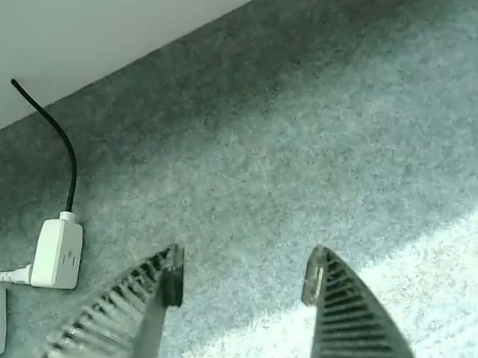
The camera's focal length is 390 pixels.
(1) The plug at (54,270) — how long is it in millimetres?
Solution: 56mm
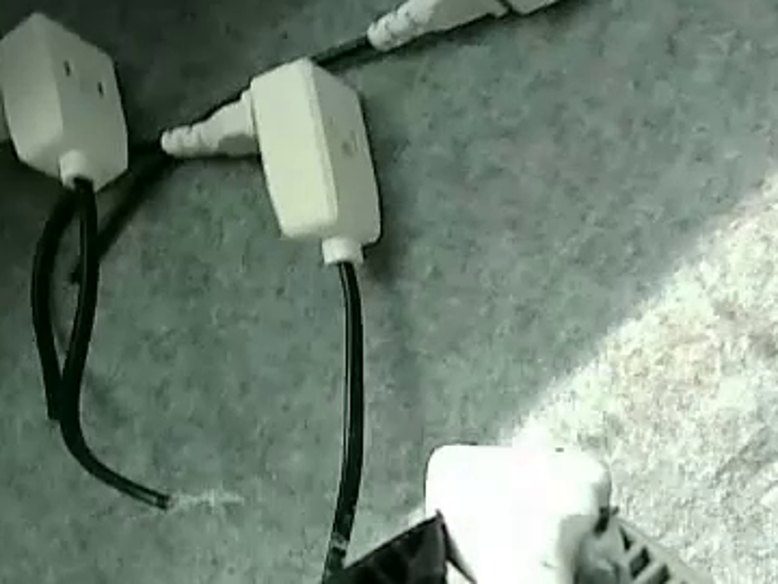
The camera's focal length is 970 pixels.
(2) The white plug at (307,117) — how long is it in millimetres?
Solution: 53mm
